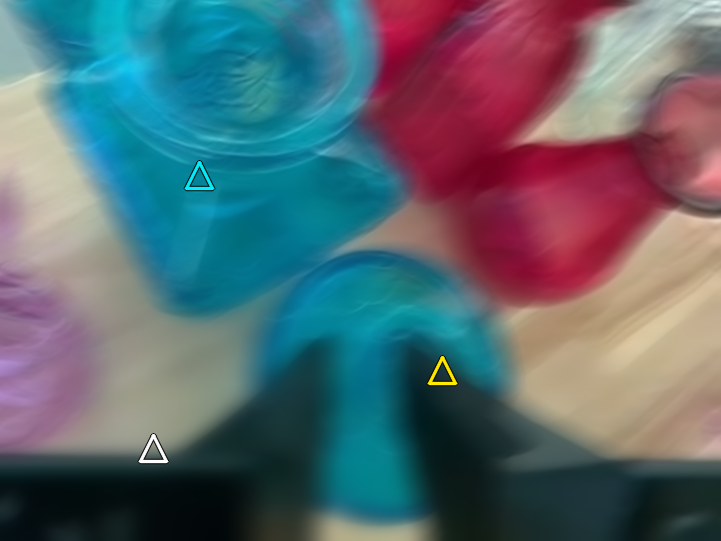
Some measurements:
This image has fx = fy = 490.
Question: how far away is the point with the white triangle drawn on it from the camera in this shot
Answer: 177 mm.

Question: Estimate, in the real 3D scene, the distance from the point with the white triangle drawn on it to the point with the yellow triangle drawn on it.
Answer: 138 mm.

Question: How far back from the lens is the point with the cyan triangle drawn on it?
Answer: 103 mm.

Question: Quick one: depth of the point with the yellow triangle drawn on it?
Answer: 88 mm.

